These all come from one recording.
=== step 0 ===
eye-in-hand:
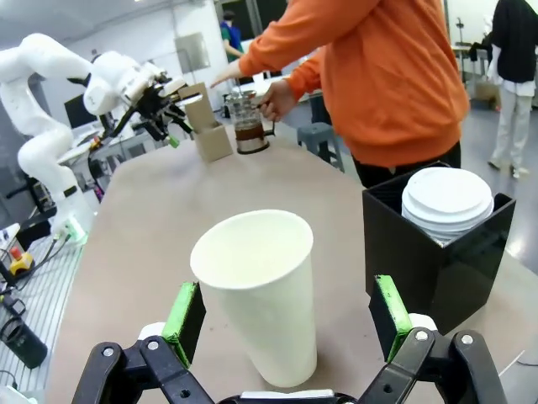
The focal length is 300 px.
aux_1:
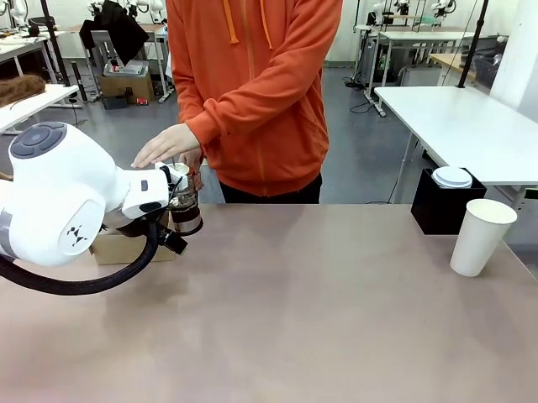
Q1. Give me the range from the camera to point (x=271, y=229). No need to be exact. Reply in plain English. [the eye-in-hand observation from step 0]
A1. 24 cm.

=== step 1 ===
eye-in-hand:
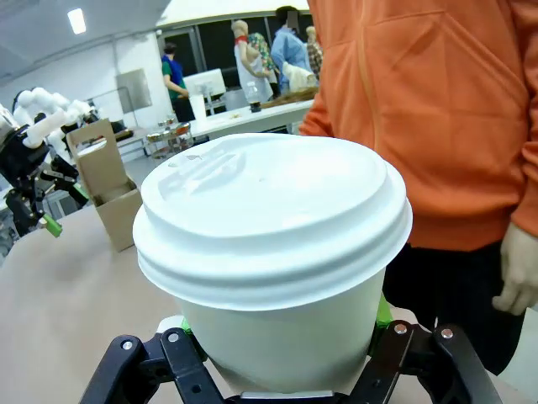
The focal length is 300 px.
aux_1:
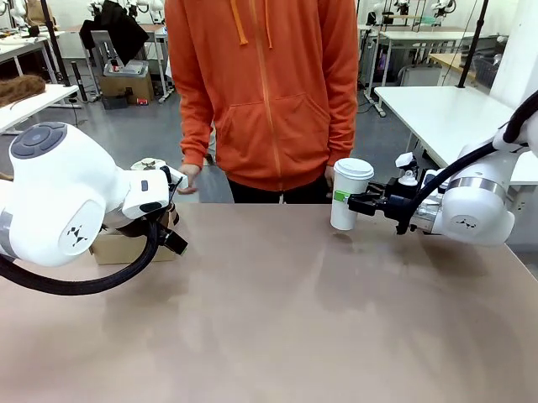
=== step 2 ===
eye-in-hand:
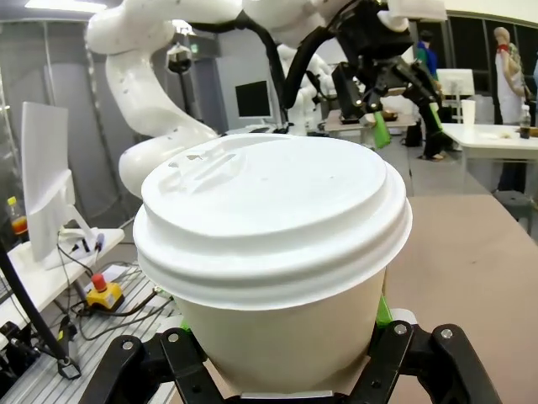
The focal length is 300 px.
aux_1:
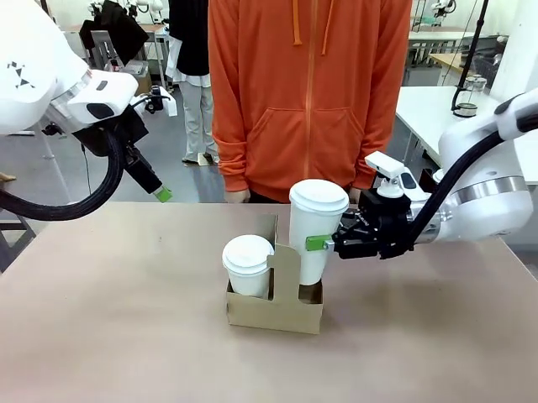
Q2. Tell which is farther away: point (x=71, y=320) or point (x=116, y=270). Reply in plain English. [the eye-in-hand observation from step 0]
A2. Farther: point (x=116, y=270)

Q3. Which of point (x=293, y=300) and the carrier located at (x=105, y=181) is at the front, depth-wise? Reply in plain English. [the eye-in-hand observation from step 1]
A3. Pretty sure it's point (x=293, y=300).

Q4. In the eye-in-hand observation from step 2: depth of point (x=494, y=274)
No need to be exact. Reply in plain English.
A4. About 42 cm from the camera.

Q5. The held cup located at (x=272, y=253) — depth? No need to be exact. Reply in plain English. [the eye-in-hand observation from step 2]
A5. 7 cm or so.

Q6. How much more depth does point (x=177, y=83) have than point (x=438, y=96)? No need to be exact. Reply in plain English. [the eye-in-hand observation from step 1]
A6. Around 366 cm, I think.

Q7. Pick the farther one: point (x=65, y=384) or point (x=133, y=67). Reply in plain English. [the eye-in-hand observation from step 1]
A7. Point (x=133, y=67), by depth.

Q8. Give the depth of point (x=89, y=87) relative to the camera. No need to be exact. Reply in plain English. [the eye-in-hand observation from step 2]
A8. Close to 284 cm.

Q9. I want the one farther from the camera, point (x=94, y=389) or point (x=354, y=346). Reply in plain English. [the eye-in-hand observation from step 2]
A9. Farther: point (x=354, y=346)

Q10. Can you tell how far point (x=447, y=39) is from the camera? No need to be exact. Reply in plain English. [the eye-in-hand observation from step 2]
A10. Looks like 469 cm.

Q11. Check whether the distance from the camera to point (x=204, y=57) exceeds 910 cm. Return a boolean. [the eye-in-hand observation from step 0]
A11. False

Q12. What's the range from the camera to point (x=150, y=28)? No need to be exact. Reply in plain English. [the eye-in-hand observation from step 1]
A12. Around 515 cm.

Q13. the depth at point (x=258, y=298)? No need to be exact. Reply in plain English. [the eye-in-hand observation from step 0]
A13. 18 cm.

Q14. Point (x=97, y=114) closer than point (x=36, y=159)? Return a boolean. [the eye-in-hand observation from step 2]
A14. False

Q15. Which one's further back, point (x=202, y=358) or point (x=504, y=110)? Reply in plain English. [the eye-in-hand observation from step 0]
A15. Point (x=504, y=110) is further away.

